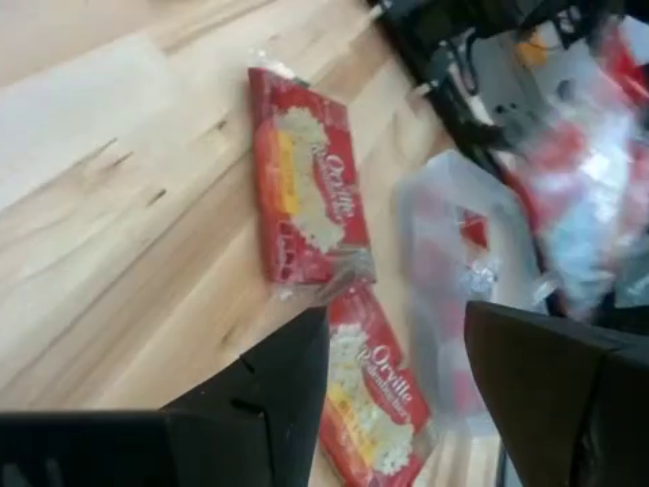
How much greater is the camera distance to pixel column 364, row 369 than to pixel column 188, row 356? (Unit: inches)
Around 3.0 in, I think.

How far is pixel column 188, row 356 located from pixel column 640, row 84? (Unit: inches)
roughly 13.5 in

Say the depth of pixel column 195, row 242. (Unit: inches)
Somewhere near 10.6 in.

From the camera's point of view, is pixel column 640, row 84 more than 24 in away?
nope

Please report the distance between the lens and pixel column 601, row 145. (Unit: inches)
That's 11.9 in.

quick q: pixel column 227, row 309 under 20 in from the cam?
yep

